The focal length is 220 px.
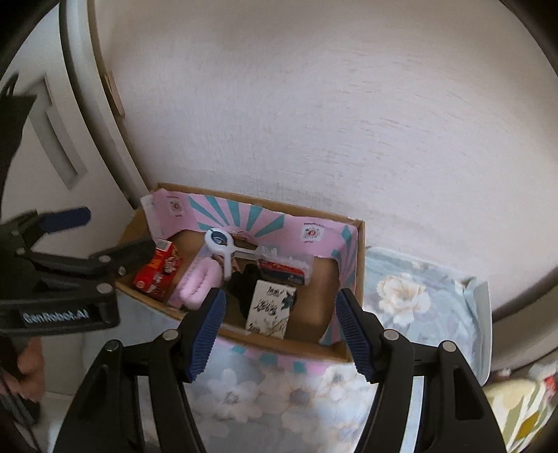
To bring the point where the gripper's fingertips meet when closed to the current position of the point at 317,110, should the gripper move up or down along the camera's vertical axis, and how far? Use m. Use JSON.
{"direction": "up", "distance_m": 0.167}

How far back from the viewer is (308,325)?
275 mm

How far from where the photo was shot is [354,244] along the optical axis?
0.271 m

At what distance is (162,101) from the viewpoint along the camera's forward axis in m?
0.237

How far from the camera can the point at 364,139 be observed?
205 millimetres

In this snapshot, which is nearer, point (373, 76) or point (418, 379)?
point (373, 76)

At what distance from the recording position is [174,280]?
311 millimetres

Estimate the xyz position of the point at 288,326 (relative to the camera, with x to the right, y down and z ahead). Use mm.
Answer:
(10, 129, 275)

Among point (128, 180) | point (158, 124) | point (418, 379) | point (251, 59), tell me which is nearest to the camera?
point (251, 59)

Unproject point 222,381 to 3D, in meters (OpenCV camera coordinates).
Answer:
(-0.078, 0.196, 0.226)

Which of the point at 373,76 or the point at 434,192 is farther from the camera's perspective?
the point at 434,192

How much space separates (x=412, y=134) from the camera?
175mm

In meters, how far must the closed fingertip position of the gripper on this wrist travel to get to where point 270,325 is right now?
0.140

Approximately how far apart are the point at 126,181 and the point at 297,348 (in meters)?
0.412

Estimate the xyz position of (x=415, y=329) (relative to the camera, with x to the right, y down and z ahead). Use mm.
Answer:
(203, 146, 254)

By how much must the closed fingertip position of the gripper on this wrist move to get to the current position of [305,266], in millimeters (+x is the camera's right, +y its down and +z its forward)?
(33, 10, 166)

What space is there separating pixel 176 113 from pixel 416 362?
14.22 inches

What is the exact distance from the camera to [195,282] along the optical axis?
0.276 meters

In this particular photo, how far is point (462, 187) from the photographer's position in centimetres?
18.3

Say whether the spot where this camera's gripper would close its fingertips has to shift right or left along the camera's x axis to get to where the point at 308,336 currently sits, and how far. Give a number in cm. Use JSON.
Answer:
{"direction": "right", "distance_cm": 3.6}

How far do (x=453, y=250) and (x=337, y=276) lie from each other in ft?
0.642

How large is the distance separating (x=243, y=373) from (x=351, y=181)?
0.935 feet

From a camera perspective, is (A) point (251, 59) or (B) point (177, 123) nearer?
(A) point (251, 59)

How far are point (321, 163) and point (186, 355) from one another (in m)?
0.243

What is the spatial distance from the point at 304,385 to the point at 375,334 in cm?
21.5

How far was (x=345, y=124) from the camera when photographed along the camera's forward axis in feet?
0.659

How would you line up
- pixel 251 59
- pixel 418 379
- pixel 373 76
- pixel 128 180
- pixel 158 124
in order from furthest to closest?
pixel 128 180 → pixel 158 124 → pixel 418 379 → pixel 251 59 → pixel 373 76
